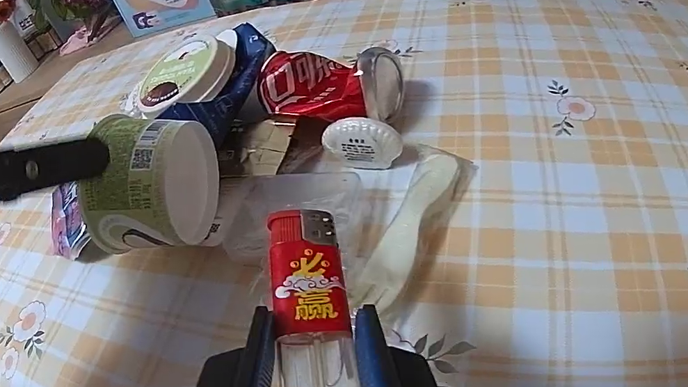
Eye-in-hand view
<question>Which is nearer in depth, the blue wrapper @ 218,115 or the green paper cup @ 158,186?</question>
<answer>the green paper cup</answer>
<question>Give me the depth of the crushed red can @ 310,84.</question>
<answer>31.5 centimetres</answer>
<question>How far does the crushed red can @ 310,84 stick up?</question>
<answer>5.4 centimetres</answer>
